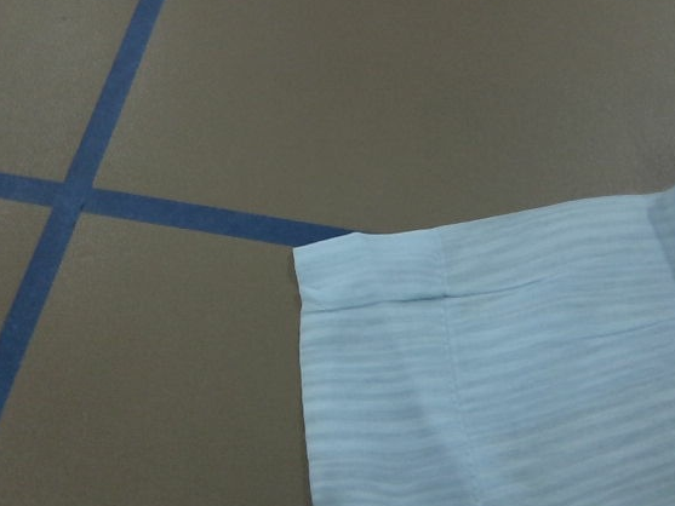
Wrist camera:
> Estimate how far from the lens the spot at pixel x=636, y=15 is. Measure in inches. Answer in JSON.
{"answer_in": 10}
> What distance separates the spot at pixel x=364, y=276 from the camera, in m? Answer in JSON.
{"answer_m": 0.19}
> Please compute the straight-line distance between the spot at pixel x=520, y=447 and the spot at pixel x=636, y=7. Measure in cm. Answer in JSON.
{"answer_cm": 20}
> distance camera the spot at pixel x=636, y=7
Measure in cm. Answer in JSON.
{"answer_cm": 25}
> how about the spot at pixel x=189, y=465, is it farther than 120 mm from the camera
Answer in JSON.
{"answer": true}
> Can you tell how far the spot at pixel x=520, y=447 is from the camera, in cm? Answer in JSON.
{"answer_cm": 17}
